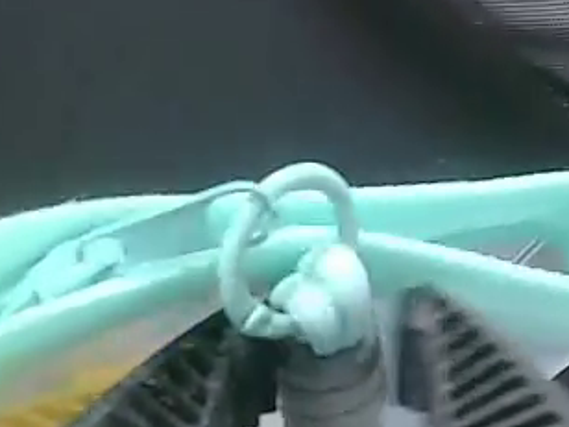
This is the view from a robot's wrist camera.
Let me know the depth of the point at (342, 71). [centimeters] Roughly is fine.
48cm
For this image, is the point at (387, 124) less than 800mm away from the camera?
Yes
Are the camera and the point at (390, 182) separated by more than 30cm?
Yes
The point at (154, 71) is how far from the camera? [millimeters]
448mm
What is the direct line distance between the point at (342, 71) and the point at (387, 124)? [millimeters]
45mm
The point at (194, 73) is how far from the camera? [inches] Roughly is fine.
18in
